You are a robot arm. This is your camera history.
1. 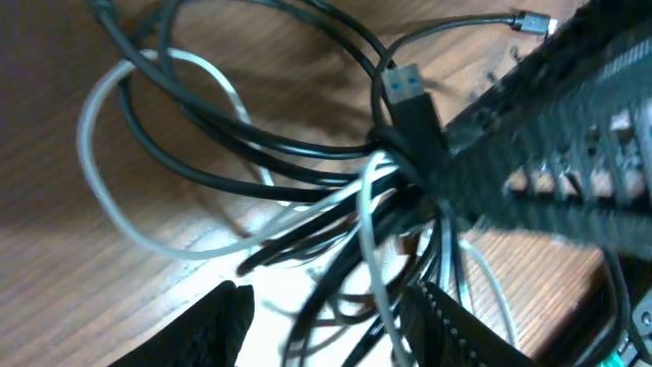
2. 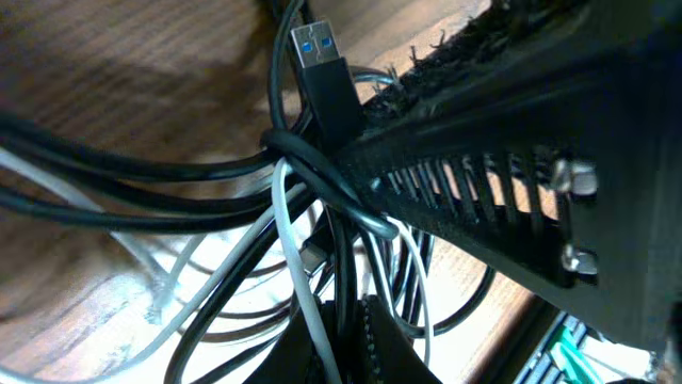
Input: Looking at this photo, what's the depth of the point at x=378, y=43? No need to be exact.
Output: About 6 inches
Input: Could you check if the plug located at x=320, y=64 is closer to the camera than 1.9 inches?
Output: No
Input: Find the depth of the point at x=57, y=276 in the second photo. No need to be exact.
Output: About 4 inches
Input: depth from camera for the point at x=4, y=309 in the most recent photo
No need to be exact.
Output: About 4 inches
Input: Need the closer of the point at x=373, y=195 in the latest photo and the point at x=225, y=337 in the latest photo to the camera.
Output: The point at x=373, y=195 in the latest photo
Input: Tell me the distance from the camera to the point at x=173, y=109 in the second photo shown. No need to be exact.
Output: About 5 inches
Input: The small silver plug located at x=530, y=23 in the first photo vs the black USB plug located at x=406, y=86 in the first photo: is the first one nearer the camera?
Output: No
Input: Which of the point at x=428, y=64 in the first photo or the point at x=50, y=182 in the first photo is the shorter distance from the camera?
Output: The point at x=50, y=182 in the first photo
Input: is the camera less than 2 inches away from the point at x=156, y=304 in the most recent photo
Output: No
